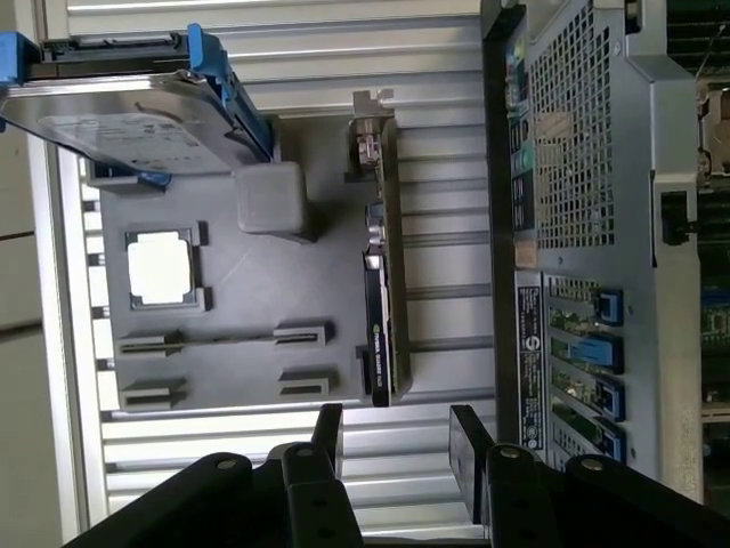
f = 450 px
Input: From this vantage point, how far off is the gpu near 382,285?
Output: 25.4 cm
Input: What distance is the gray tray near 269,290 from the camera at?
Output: 32.7 cm
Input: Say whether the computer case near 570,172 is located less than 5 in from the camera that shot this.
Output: No
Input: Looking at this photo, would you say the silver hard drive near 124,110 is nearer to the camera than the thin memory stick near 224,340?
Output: Yes
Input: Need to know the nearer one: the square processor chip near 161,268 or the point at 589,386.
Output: The point at 589,386
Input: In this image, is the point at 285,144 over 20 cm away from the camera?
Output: Yes
